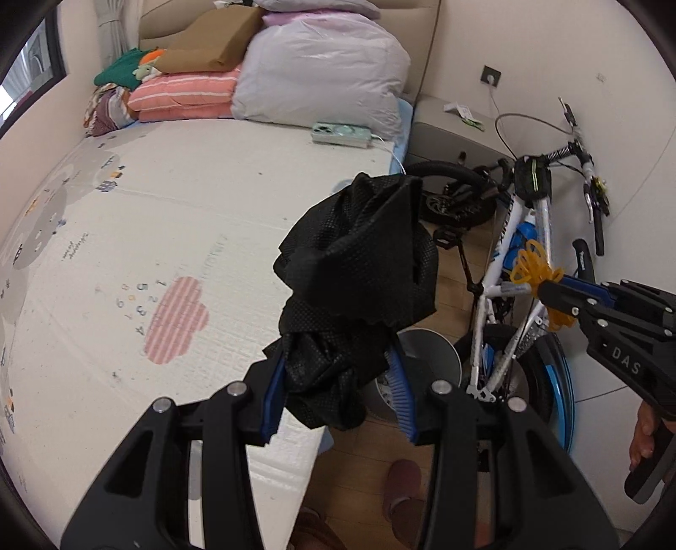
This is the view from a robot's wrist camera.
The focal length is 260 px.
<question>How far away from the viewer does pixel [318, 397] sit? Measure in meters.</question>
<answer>It's about 0.093 meters away.</answer>
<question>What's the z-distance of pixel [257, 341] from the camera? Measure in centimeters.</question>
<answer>Somewhere near 35.2 centimeters.</answer>
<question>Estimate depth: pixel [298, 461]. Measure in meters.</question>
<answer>About 0.268 meters.</answer>
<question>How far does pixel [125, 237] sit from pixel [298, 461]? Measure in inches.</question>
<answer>About 21.9 inches.</answer>
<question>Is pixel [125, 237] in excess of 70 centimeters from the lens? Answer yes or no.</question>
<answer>no</answer>
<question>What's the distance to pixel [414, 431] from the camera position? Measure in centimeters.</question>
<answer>6.2 centimeters or so.</answer>
